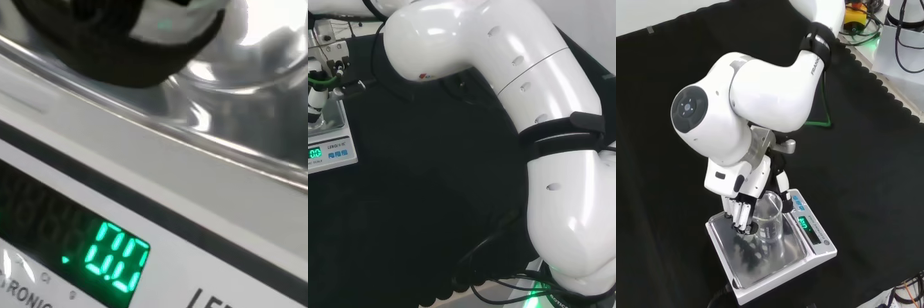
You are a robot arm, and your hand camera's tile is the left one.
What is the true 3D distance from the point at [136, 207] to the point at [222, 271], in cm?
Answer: 3.4
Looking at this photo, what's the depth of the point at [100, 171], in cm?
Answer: 18.0
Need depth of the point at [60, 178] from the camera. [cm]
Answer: 18.8
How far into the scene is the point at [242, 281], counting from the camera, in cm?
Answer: 15.7
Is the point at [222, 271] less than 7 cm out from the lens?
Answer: No.
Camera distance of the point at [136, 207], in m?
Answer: 0.173
